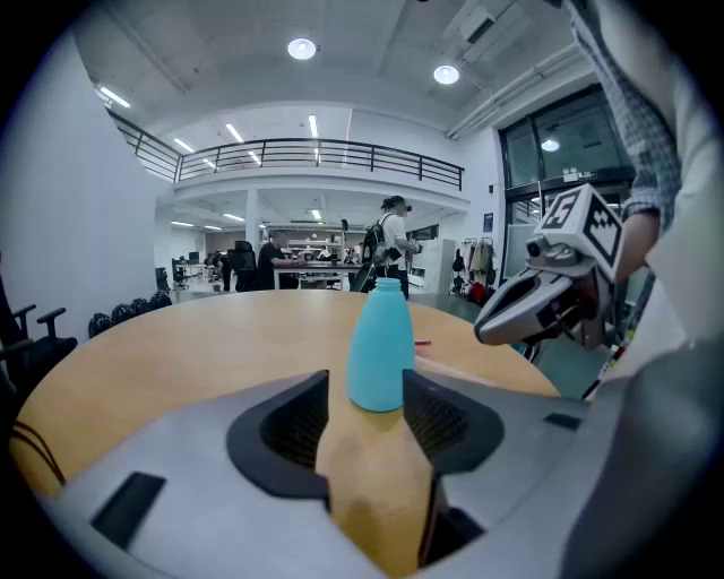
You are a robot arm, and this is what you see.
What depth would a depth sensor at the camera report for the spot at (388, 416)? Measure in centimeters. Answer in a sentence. The distance between the lens and the spot at (388, 416) is 15.6 centimetres.
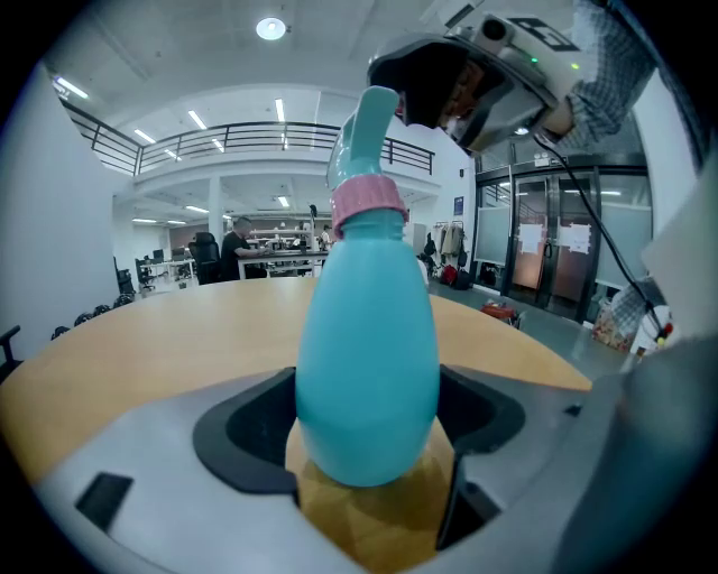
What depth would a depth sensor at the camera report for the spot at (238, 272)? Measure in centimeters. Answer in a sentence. The distance between the lens and the spot at (238, 272) is 156.3 centimetres.
